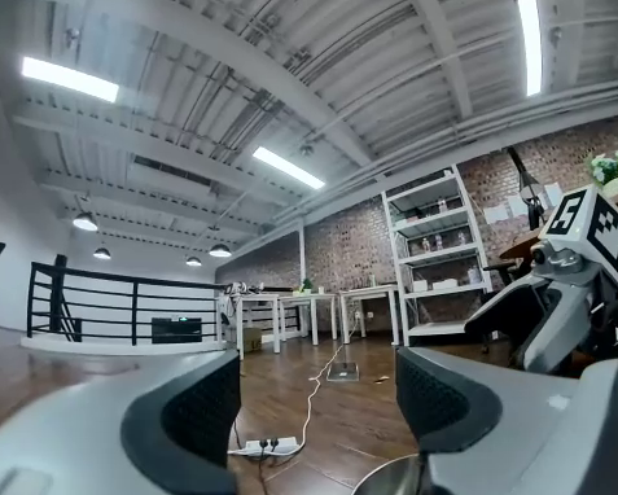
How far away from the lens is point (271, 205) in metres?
4.595

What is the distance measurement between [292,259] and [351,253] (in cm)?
156.7

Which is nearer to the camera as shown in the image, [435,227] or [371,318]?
[435,227]

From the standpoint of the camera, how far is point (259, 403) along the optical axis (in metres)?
0.939

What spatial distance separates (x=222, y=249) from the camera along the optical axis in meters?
4.233

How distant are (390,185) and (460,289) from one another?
6.740 ft

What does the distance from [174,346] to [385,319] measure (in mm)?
3016

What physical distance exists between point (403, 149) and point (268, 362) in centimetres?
314.8

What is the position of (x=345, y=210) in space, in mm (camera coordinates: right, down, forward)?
(688, -711, 3650)

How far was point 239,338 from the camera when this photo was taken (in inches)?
77.64

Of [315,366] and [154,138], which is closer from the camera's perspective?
[315,366]

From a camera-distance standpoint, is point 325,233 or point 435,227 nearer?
point 435,227

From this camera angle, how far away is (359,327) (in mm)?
2994

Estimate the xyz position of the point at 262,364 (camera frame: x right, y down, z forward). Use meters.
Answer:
(-0.481, 1.176, 1.757)

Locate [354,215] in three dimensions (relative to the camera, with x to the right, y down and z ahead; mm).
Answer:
(824, -586, 3480)

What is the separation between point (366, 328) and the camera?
292.0cm

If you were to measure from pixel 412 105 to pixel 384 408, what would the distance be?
319.8 centimetres

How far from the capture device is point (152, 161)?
2539mm

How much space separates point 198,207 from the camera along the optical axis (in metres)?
4.223

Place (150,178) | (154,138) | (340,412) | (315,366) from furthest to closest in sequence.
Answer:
1. (150,178)
2. (154,138)
3. (315,366)
4. (340,412)

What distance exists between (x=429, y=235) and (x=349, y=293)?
1.439 meters

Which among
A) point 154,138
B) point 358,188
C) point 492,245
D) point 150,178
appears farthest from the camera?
point 358,188

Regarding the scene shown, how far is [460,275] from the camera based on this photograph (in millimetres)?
2099
